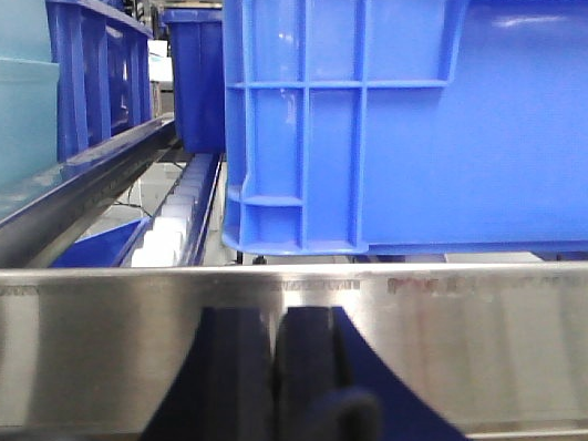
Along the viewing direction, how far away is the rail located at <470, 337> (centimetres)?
22.8 cm
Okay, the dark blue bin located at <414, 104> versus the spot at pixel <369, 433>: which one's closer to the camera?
The spot at pixel <369, 433>
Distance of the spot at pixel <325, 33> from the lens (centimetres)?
24.6 cm
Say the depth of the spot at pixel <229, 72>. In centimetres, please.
26.6 cm
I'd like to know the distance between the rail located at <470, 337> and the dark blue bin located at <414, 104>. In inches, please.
4.2 in
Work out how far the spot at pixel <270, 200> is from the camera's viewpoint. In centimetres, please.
26.3 cm
